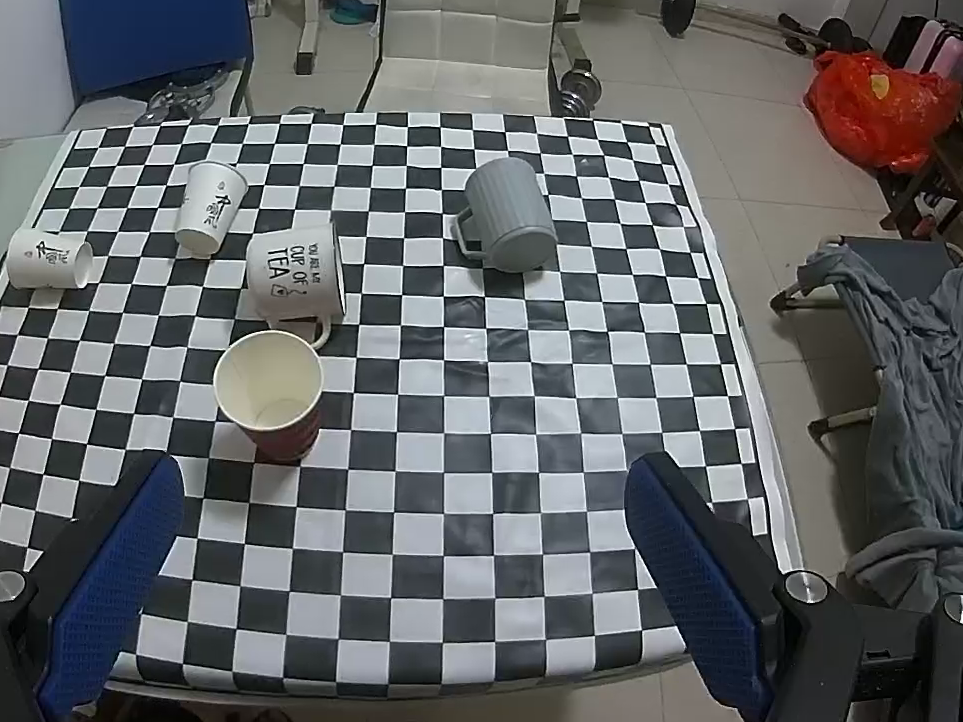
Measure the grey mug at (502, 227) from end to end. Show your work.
True span ≈ 12.3 cm
Opposite edges: (481, 166), (518, 272)
Apparent span = √((518 − 481)² + (272 − 166)²) = 112 px
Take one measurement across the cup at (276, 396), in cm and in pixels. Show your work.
True span ≈ 8.6 cm
Opposite edges: (214, 392), (319, 399)
Apparent span = √((319 − 214)² + (399 − 392)²) = 105 px
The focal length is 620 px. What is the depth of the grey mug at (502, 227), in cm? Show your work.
Distance = focal length × true span ÷ apparent span = 620 × 12.3 ÷ 112 = 68.1 cm
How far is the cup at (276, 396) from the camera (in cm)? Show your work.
Distance = focal length × true span ÷ apparent span = 620 × 8.6 ÷ 105 = 50.8 cm
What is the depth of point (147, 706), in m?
0.85
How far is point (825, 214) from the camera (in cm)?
179.8
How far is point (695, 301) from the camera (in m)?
0.67
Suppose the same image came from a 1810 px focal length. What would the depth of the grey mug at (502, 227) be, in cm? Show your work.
Distance = focal length × true span ÷ apparent span = 1810 × 12.3 ÷ 112 = 198.8 cm
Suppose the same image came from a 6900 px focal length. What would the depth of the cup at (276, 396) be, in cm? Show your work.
Distance = focal length × true span ÷ apparent span = 6900 × 8.6 ÷ 105 = 565.1 cm
